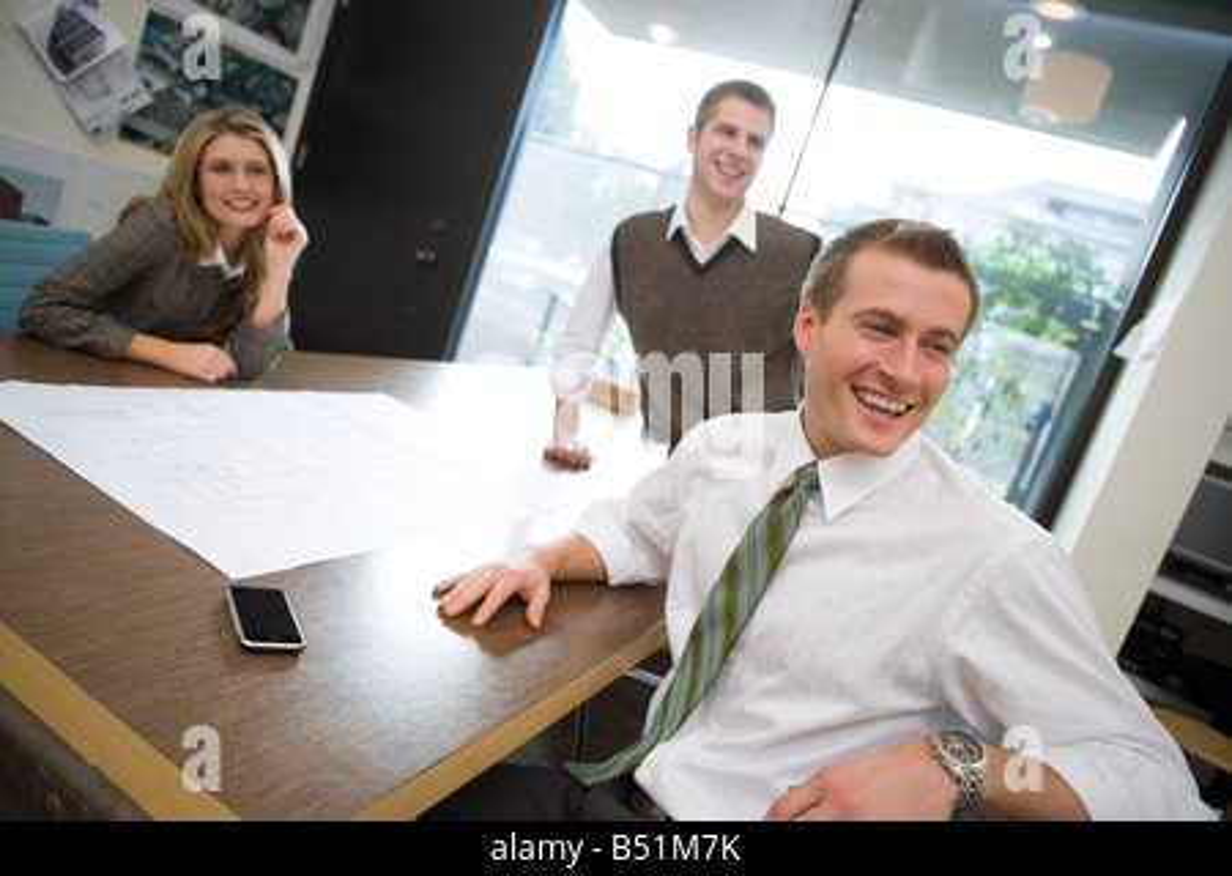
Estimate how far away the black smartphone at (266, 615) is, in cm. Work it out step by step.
Edges: (228, 587), (302, 651)
True span across the view ≈ 9.4 cm
Span in pixels = √((302 − 228)² + (651 − 587)²) = 98 px
Focal length ≈ 790 px
Distance = focal length × true span / span in pixels = 790 × 9.4 / 98 = 75.8 cm
